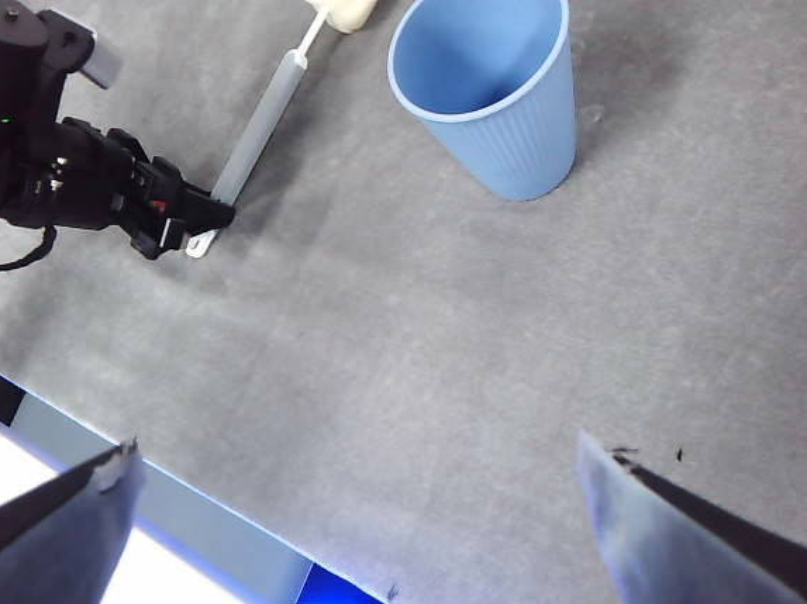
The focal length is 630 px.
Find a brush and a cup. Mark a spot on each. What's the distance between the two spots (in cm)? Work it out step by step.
Brush: at (258, 134), depth ≈ 46.3 cm
Cup: at (490, 92), depth ≈ 36.2 cm
Gap across the image ≈ 15.0 cm
Depth gap = 46.3 − 36.2 = 10.1 cm
Distance = √(gap across the image² + depth gap²) = √(15.0² + 10.1²) = 18.1 cm
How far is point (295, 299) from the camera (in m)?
0.425
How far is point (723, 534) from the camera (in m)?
0.094
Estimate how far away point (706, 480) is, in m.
0.295
